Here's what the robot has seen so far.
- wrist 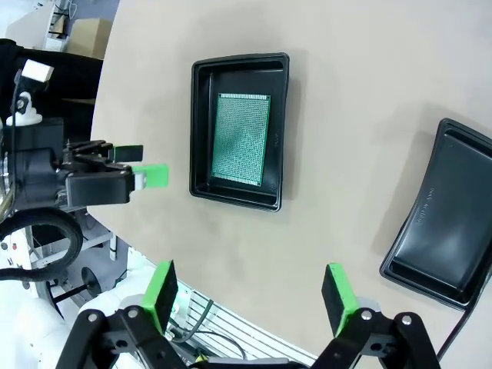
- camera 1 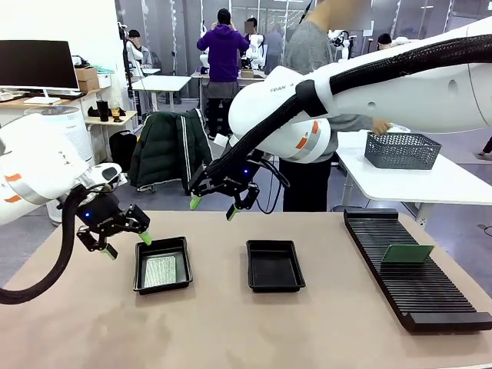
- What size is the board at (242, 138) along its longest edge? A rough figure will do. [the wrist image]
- 121 mm
